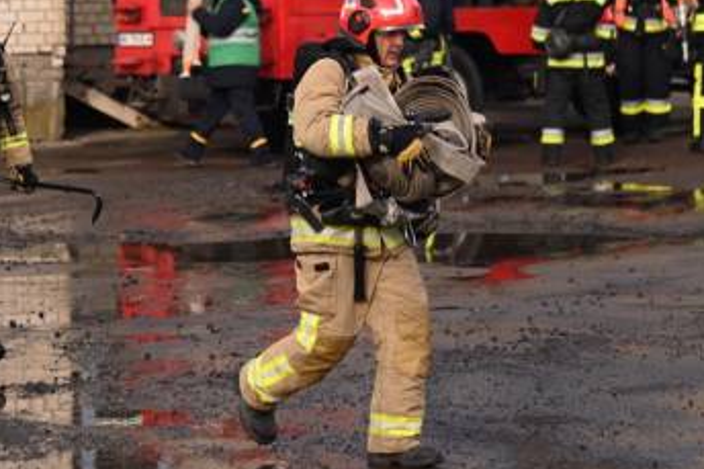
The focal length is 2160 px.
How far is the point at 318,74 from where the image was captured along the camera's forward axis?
24.1 ft

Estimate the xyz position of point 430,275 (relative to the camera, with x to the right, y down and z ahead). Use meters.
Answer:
(0.44, 0.23, 11.95)

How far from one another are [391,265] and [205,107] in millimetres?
10742

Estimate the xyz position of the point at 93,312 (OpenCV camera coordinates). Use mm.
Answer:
(-1305, 393, 10846)

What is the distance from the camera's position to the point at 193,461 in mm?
7576

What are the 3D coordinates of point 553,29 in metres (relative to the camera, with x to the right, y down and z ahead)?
(1.55, -1.57, 16.61)

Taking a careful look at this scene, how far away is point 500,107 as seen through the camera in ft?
71.6

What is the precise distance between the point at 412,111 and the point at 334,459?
4.11ft

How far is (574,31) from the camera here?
1662 centimetres

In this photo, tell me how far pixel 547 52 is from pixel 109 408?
8.96 m

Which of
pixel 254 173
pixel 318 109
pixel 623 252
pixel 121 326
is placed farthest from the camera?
pixel 254 173

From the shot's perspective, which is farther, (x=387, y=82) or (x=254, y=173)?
(x=254, y=173)

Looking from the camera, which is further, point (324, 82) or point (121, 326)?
point (121, 326)

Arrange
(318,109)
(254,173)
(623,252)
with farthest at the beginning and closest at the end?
(254,173)
(623,252)
(318,109)

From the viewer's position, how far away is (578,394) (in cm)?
872

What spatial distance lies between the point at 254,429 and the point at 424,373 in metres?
0.68

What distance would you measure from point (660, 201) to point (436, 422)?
6894mm

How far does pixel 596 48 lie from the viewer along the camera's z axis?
16736 mm

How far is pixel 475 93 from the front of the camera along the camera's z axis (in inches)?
720

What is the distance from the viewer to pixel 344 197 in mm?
7416

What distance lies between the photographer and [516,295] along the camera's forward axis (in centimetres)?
1115

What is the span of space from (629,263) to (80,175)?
246 inches

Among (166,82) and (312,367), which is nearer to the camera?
(312,367)
